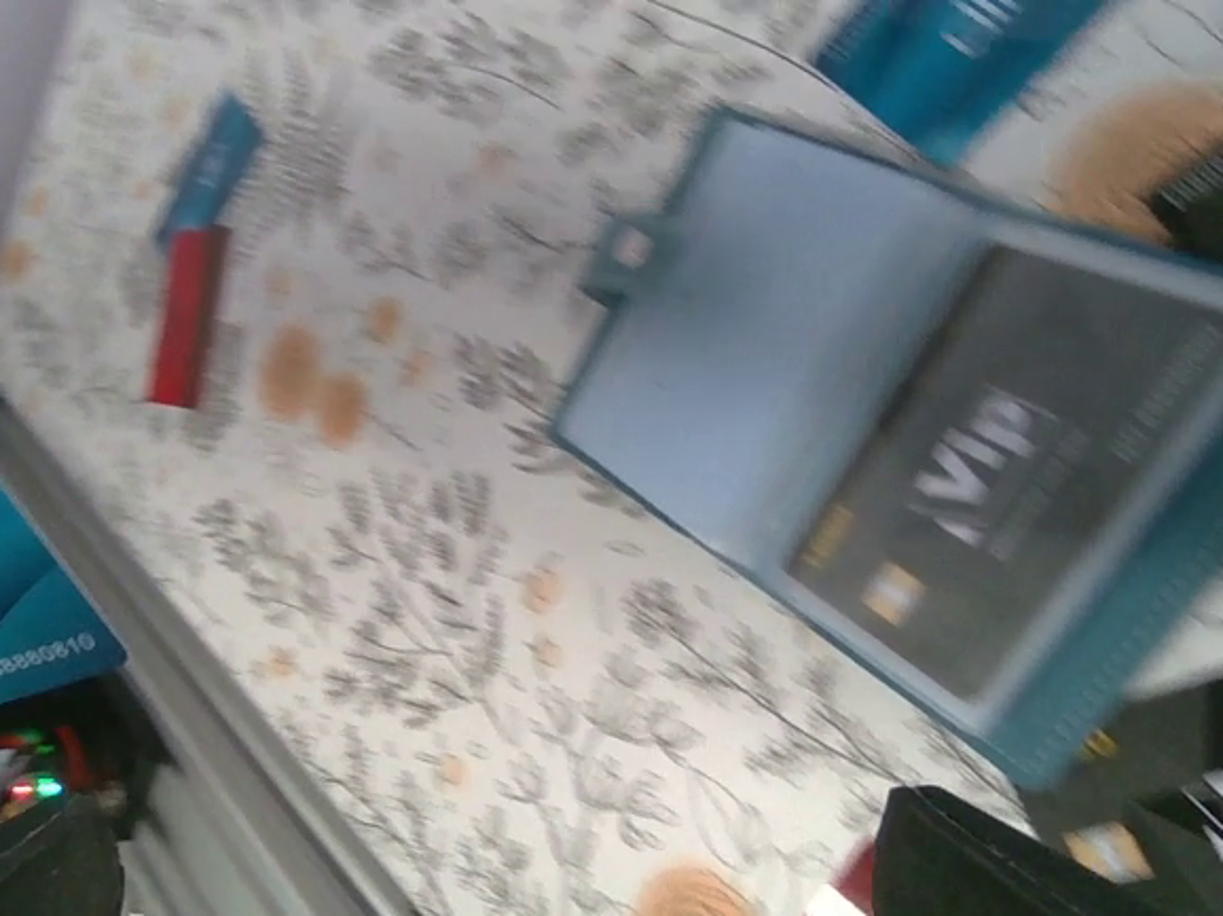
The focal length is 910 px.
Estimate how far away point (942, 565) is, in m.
0.189
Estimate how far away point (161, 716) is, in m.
0.406
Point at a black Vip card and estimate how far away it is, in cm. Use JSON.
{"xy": [1071, 369], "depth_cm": 17.8}
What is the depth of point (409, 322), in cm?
32.9
